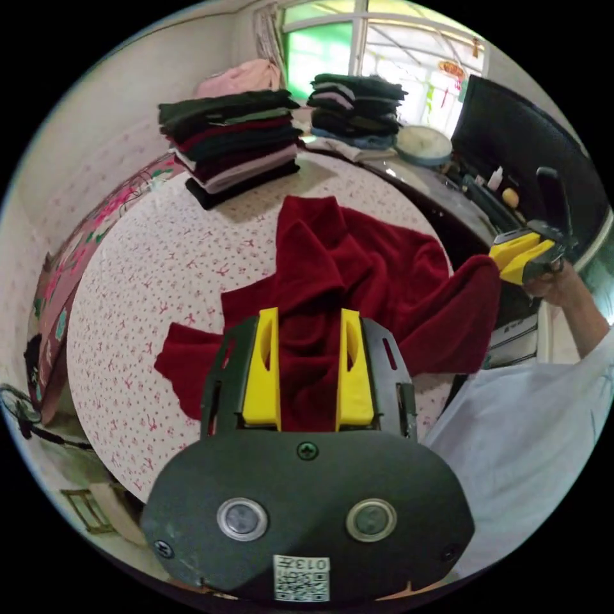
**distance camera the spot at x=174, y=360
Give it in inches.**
10 in

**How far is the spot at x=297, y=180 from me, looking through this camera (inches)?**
20 in

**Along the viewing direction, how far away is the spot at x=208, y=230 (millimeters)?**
409 mm

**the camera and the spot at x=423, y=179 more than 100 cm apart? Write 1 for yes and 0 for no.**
0

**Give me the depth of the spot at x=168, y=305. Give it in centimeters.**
32 cm

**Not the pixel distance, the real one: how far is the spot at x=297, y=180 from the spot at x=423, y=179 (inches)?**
21 in

